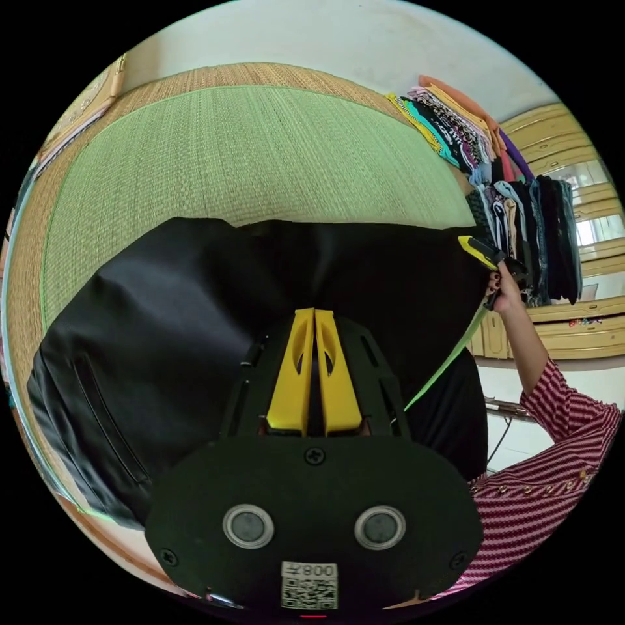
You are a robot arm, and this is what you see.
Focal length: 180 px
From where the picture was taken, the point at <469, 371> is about 10.5 inches away.
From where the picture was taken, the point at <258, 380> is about 3.0 inches away.
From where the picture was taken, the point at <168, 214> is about 5.1 inches away.
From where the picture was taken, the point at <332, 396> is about 2.8 inches away.
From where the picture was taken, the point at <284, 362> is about 3.4 inches away.
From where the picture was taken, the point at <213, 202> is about 5.9 inches away.
